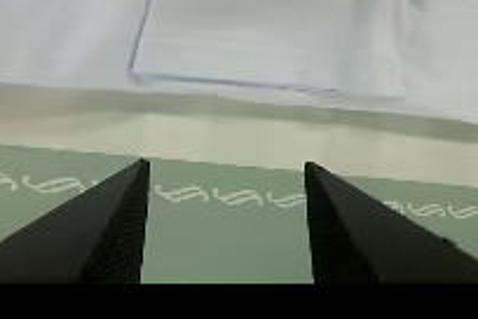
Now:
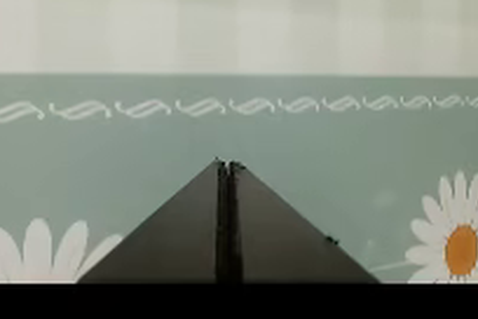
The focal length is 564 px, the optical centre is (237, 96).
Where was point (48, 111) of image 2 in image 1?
[217, 199]
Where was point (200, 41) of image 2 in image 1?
[350, 148]
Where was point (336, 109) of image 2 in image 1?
[462, 221]
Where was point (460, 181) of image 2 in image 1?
out of view
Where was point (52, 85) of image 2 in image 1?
[224, 177]
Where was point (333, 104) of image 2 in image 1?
[461, 216]
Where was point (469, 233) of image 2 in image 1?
out of view
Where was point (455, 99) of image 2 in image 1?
out of view
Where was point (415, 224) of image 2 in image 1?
out of view
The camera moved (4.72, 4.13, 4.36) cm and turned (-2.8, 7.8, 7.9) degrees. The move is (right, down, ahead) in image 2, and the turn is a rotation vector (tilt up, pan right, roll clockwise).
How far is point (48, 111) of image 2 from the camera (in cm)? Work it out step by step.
Same point in image 1: (217, 199)
Lens distortion: small
Without the rotation = (217, 199) rotated by (2.8, -7.8, -7.9) degrees = (153, 179)
Shift in x = 153 - 48 = 105 px
Pixels from centre = 153 - 237 = -84 px
Depth = (focal length * move right - pixels from centre * move ahead) / shift = (564 * 4.72 - (-84) * 4.36) / 105 = (2662.08 - (-366.24)) / 105 = 3028.32 / 105 = 28.8 cm
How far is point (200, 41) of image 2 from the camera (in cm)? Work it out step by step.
Same point in image 1: (350, 148)
Lens distortion: small
Without the rotation = (350, 148) rotated by (2.8, -7.8, -7.9) degrees = (276, 109)
Shift in x = 276 - 200 = 76 px
Pixels from centre = 276 - 237 = 39 px
Depth = (focal length * move right - pixels from centre * move ahead) / shift = (564 * 4.72 - 39 * 4.36) / 76 = (2662.08 - 170.04) / 76 = 2492.04 / 76 = 32.8 cm
